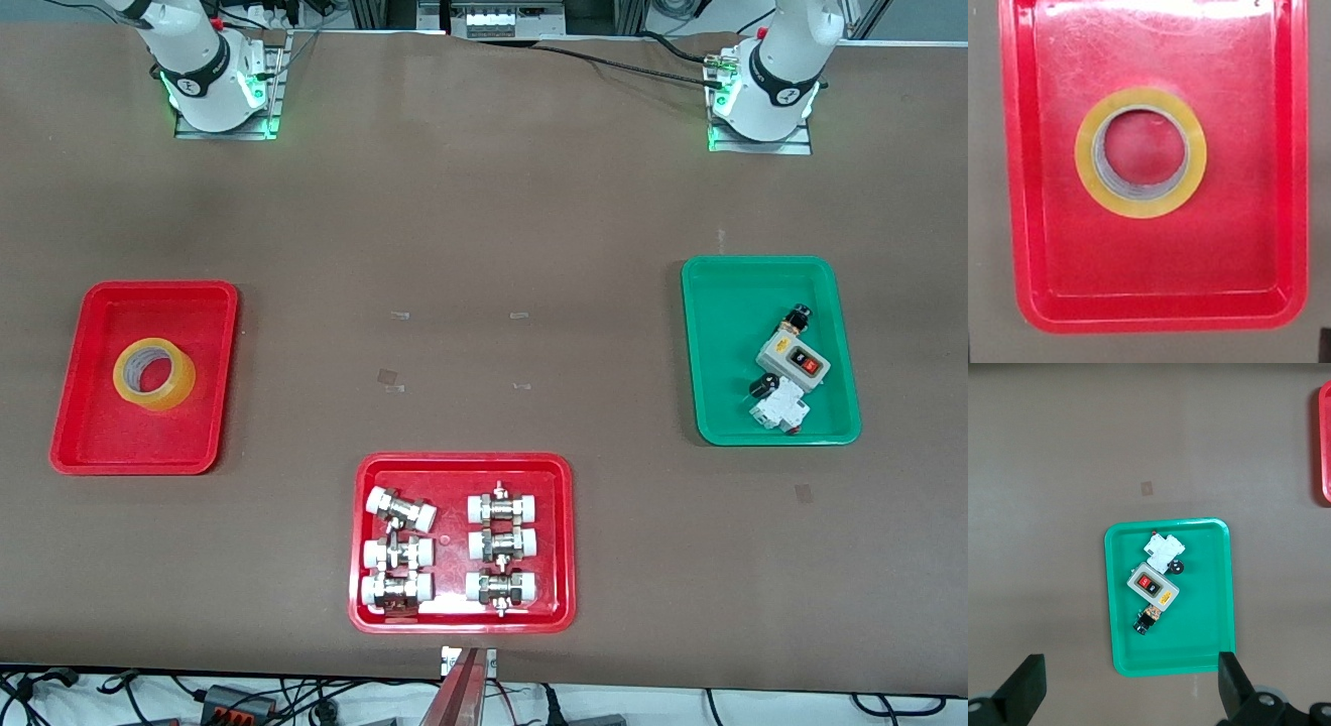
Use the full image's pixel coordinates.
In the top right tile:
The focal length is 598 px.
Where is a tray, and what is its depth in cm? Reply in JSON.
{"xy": [1039, 276], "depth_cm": 54.8}
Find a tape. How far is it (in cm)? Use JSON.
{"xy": [1142, 152], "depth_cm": 55.0}
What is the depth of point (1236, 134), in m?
0.548
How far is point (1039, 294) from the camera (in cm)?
54.6
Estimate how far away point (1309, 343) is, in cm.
57.1
